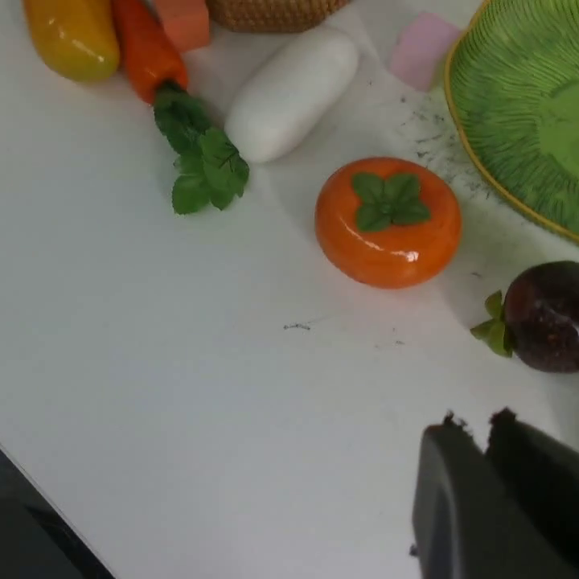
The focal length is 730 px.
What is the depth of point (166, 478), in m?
0.43
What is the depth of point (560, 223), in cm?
47.8
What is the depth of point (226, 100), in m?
0.54
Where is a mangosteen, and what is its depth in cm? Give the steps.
Location: (557, 315)
Endpoints: (530, 366), (571, 261)
Apparent size = √((571 − 530)² + (366 − 261)²) = 113 px
True size ≈ 6.2 cm
Distance = focal length × true size ÷ apparent size = 730 × 6.2 ÷ 113 = 40.1 cm
